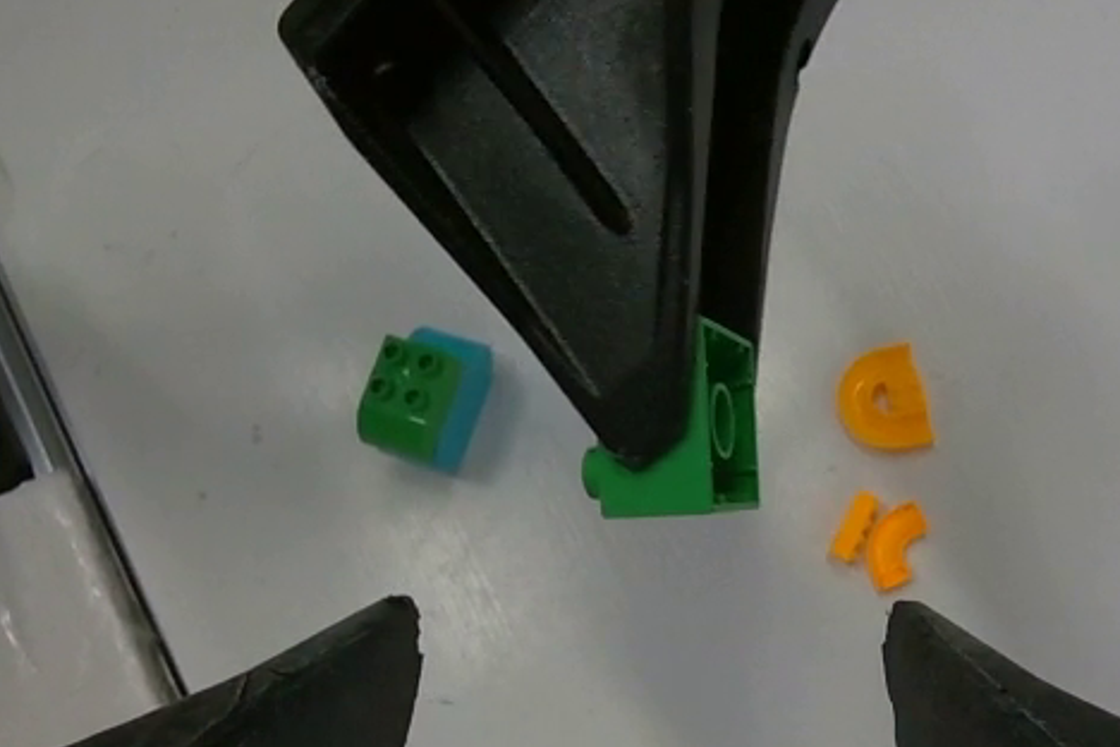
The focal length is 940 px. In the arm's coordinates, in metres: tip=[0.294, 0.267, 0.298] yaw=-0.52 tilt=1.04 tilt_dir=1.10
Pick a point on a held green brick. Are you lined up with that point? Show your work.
Held green brick: at (678, 436)
Spot straight below the gripper: (724, 647)
Error right in the image ≈ 0.004 m
Error up in the image ≈ 0.029 m
Image right, in the arm's axes = (cos(yaw), sin(yaw)) = (cos(-0.52), sin(-0.52)) = (0.868, -0.497)
Image up, in the arm's axes = (-sin(yaw), cos(yaw)) = (0.497, 0.868)
Move = error right × image right + error up × image up = 0.004 × (0.868, -0.497) + 0.029 × (0.497, 0.868) = (0.018, 0.023) m
Goal = tip + move = (0.294, 0.267) + (0.018, 0.023) = (0.312, 0.290) m
Distance to move = √(0.018² + 0.023²) = 0.029 m
Lined up (within 0.02 m)? 0.029 ≥ 0.02, so no
